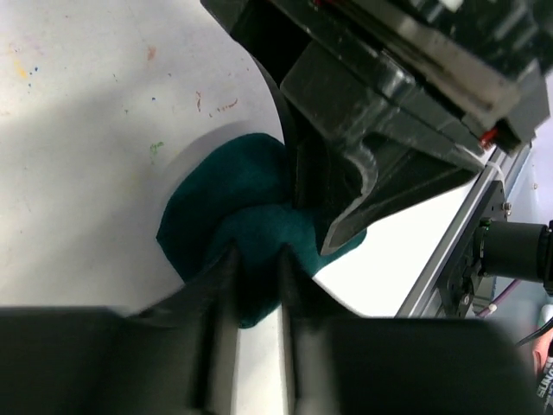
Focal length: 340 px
Measured only along the gripper's pointing direction, how far away from the fingertips is the dark teal sock? The dark teal sock is 2 cm ahead.
Should the jaws be shifted right to match up with the dark teal sock? Reply YES or NO. NO.
